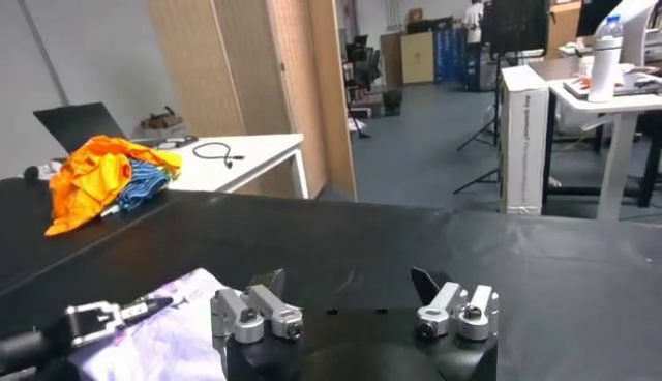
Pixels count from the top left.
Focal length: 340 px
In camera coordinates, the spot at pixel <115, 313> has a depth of 0.362 m.
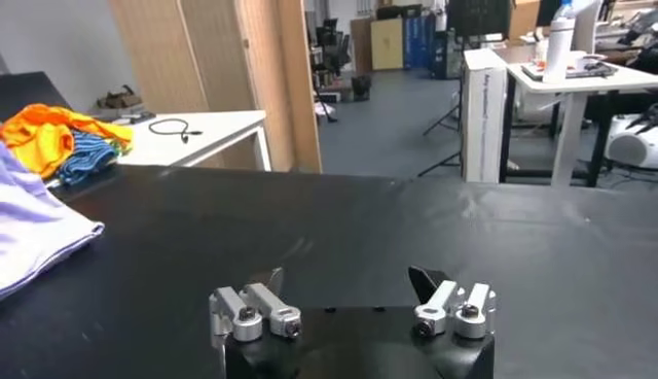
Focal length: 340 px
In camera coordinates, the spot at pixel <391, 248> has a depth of 0.444 m.
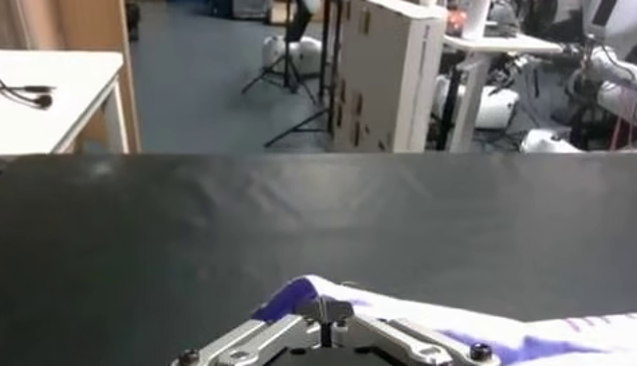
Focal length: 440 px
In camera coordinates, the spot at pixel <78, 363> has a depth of 0.302 m.
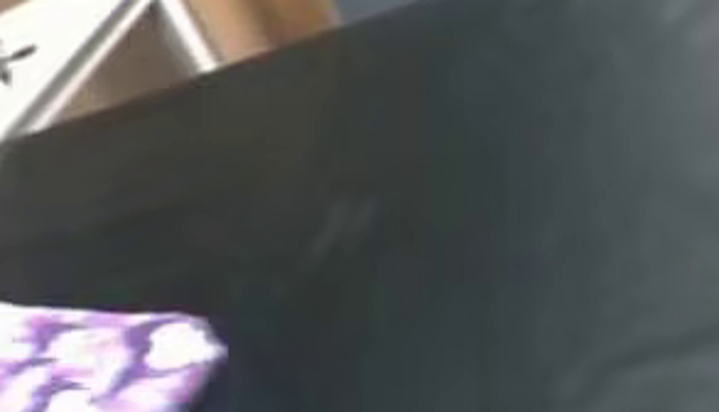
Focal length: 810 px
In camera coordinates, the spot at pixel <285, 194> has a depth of 0.482 m.
